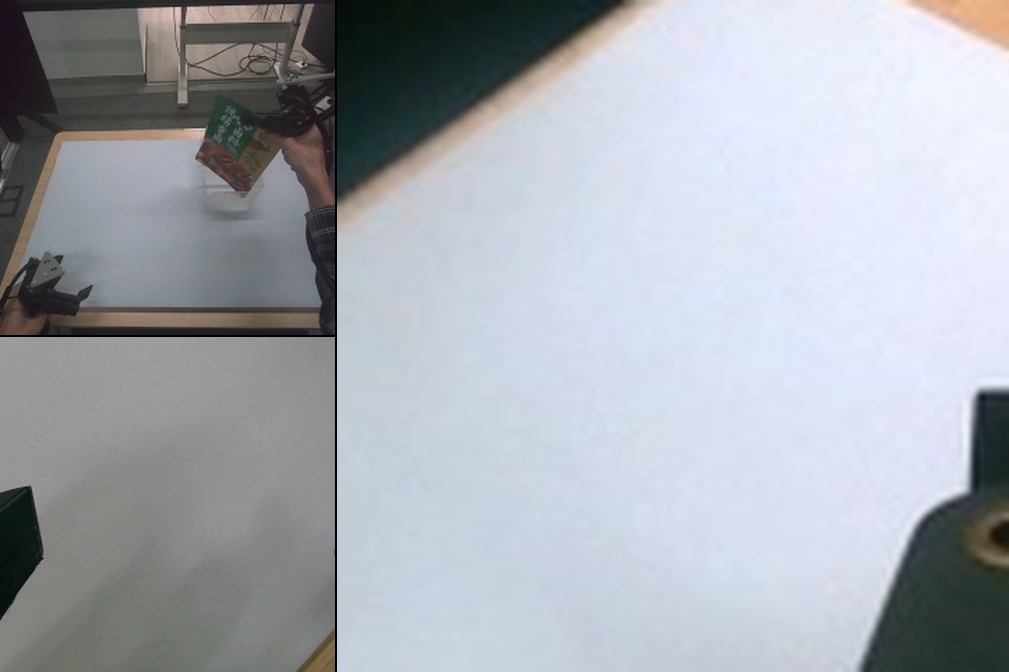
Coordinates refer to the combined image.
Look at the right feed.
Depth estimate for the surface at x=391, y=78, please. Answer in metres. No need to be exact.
approximately 1.31 m
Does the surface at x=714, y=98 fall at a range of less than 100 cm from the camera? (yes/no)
yes
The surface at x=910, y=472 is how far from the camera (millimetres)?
approximately 433 mm
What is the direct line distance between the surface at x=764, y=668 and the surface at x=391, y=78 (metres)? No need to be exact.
approximately 0.99 m
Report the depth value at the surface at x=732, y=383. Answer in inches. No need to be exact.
approximately 19 in
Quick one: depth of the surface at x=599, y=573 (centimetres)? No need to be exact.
approximately 46 cm
